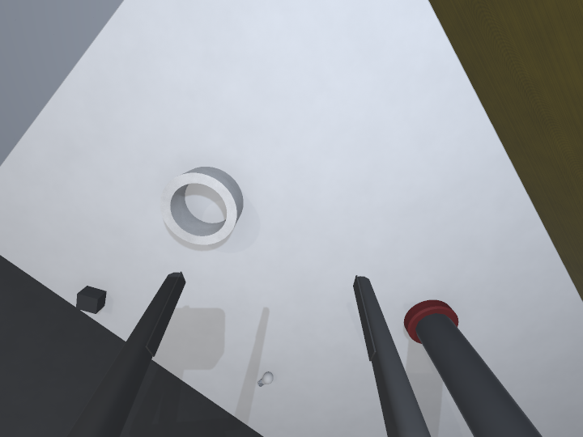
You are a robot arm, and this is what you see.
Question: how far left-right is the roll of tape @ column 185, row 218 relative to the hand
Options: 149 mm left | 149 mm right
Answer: 149 mm left

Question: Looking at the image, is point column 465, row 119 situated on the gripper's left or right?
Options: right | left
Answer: right

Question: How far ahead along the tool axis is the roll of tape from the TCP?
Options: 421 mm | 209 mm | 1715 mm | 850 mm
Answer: 209 mm

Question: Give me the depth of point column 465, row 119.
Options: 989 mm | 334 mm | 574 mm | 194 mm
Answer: 334 mm

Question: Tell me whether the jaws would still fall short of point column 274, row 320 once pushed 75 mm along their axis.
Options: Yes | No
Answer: Yes

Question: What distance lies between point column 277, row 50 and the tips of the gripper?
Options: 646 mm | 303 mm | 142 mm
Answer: 303 mm

